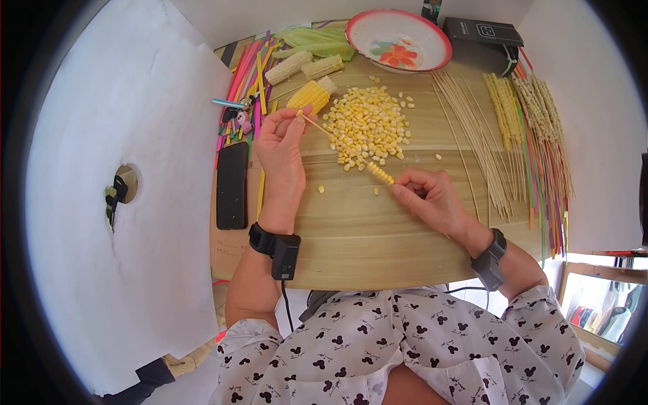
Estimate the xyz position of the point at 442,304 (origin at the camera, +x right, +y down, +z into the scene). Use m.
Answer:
(0.152, 0.154, 0.252)

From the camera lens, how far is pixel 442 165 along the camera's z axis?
0.321 m

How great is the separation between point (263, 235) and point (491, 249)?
33.4 centimetres

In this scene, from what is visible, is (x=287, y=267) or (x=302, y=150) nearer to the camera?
(x=287, y=267)

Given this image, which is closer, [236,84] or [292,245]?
[292,245]

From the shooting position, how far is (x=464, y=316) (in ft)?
0.725

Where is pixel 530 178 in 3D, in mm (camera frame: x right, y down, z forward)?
(382, -43, 283)

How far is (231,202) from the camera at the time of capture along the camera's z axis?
13.33 inches

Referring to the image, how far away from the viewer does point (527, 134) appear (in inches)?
11.56

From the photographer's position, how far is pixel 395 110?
0.324 meters

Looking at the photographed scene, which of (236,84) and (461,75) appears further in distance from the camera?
(236,84)

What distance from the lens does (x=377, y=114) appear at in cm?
32.1

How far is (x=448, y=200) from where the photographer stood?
24.5cm

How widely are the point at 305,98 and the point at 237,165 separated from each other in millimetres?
171

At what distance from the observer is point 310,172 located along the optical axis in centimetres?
34.6

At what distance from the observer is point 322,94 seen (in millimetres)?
314

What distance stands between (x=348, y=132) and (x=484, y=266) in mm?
294

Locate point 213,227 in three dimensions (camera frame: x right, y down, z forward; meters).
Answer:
(-0.249, 0.053, 0.348)

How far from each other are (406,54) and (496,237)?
15.43 inches

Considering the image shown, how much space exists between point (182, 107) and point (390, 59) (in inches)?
16.08

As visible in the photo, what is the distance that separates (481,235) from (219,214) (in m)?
0.445
